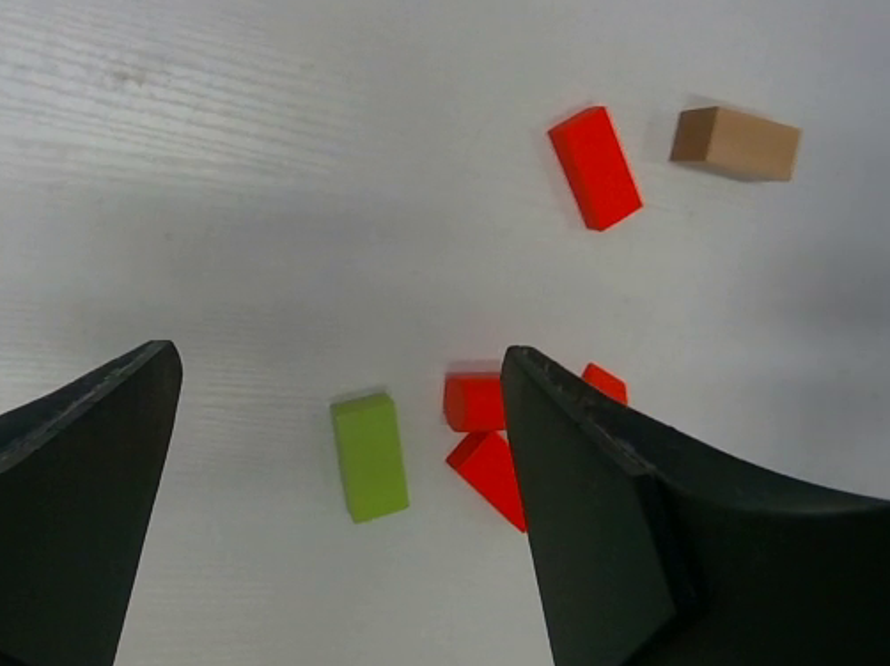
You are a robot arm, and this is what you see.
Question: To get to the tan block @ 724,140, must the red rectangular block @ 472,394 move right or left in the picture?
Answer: right

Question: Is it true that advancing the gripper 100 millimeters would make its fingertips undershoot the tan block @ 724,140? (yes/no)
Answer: Yes

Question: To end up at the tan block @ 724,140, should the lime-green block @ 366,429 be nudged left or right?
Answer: right

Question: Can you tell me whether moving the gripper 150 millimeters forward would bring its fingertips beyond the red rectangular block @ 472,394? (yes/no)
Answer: Yes

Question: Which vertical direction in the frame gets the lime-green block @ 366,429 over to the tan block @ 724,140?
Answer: up

